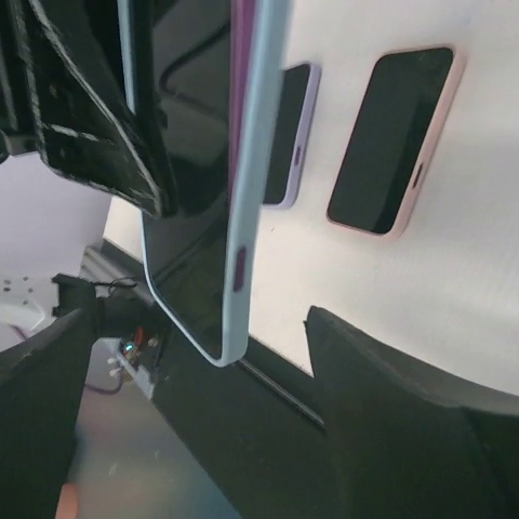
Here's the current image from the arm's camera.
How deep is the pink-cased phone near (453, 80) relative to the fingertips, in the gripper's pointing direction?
212 mm

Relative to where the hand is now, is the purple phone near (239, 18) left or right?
Right

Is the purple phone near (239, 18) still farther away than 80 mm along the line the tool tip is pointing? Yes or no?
No

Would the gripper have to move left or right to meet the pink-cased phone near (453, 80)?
Right

